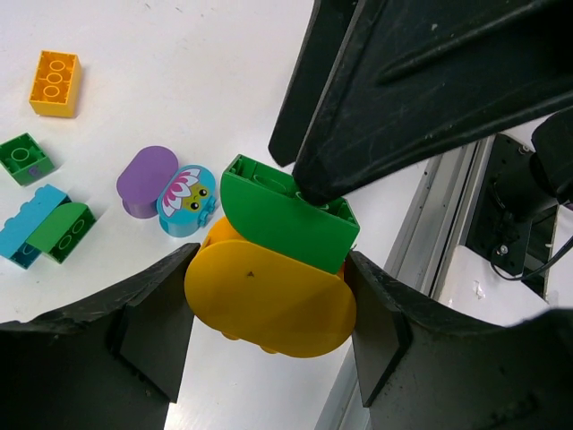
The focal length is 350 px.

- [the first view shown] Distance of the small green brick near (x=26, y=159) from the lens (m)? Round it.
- 0.30 m.
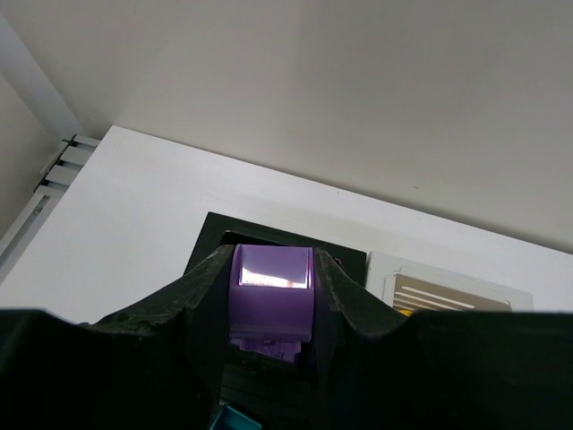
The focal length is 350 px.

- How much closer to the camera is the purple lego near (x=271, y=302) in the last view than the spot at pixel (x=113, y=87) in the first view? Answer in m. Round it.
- 0.24 m.
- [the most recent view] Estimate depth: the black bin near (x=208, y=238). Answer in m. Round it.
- 0.22 m.
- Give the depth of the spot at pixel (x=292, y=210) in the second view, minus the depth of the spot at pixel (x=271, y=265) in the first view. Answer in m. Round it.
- 0.27 m.
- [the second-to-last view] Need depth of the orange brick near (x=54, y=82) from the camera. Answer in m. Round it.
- 0.33 m.
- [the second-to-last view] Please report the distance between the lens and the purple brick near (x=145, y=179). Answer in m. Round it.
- 0.31 m.
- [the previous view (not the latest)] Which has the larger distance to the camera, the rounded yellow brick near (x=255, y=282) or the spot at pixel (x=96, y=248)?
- The spot at pixel (x=96, y=248).
